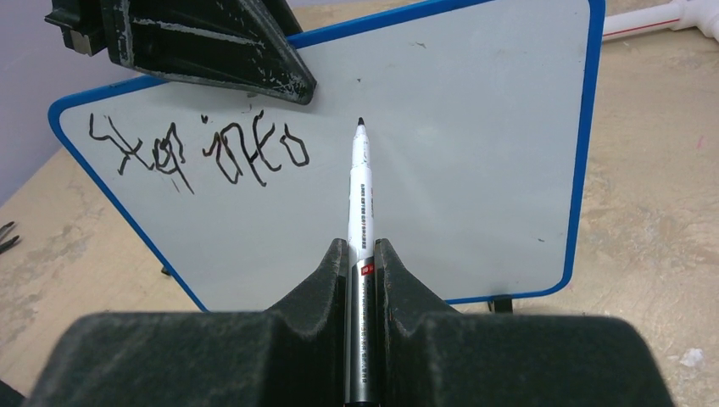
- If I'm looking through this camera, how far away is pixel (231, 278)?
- Estimated at 28.2 cm.
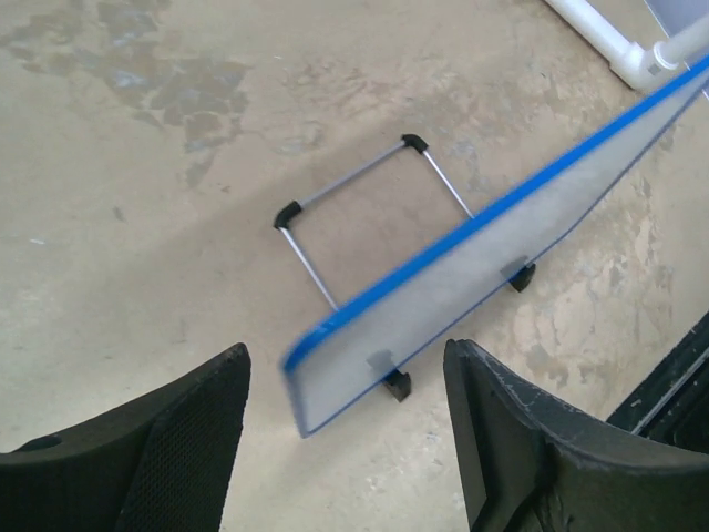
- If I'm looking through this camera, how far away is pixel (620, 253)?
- Estimated at 46.5 cm.
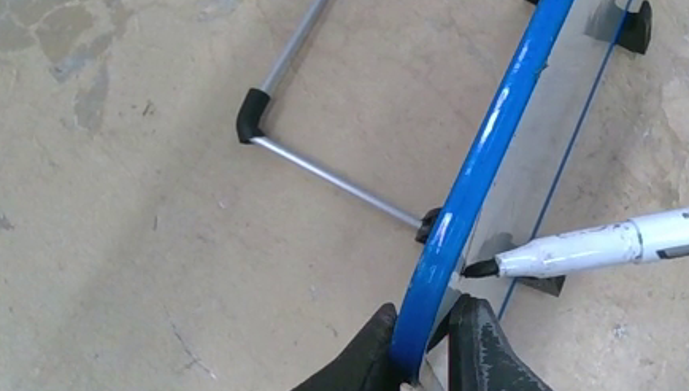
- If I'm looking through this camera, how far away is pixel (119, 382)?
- Estimated at 31.0 cm.
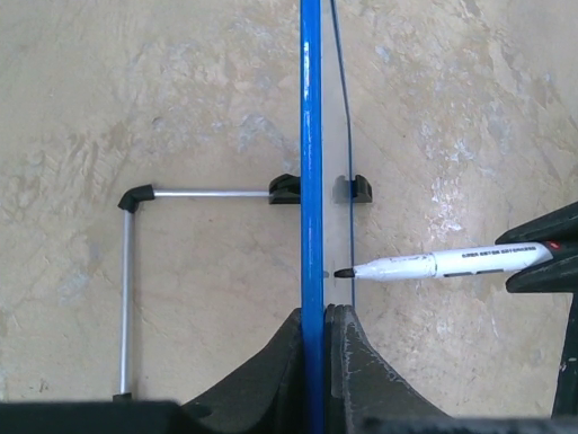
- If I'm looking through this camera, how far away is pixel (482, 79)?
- Estimated at 39.2 cm.
